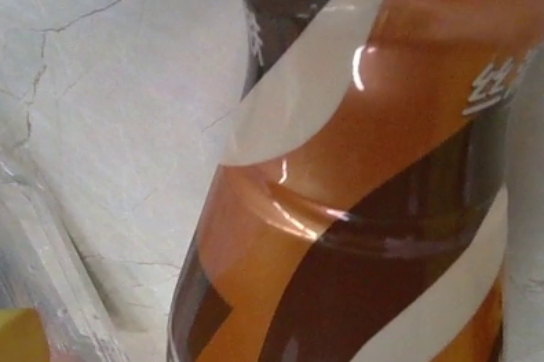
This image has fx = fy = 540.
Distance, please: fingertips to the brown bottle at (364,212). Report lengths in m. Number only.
0.037

